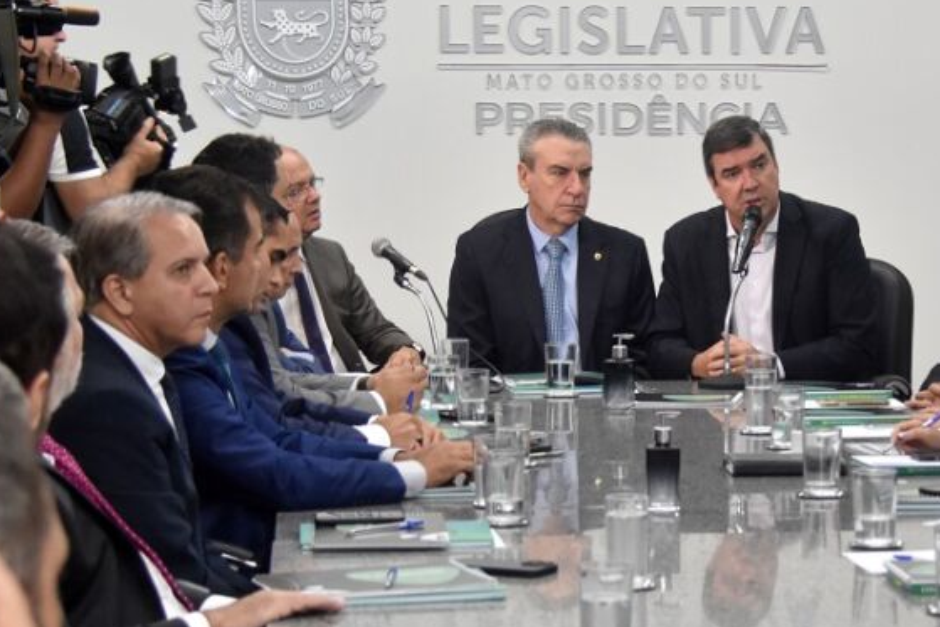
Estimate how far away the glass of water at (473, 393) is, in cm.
647.4
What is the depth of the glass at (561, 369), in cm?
702.3
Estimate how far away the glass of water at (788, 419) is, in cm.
631.8
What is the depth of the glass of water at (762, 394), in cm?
622.9
